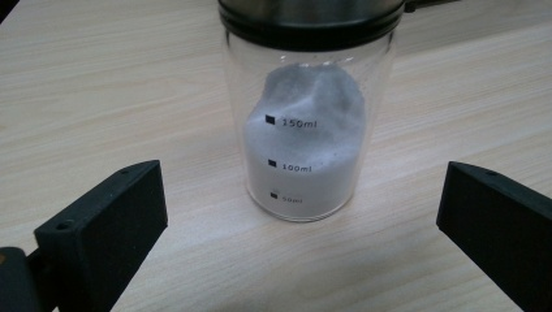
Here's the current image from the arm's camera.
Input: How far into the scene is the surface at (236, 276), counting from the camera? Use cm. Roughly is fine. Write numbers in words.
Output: fifteen centimetres
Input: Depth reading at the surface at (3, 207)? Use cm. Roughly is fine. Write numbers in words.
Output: eighteen centimetres
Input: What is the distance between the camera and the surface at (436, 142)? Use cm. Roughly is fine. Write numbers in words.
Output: twenty-one centimetres
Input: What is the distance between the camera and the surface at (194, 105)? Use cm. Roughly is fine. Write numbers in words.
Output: twenty-four centimetres
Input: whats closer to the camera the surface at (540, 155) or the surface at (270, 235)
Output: the surface at (270, 235)
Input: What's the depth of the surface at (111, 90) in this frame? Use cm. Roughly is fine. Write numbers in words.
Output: twenty-six centimetres
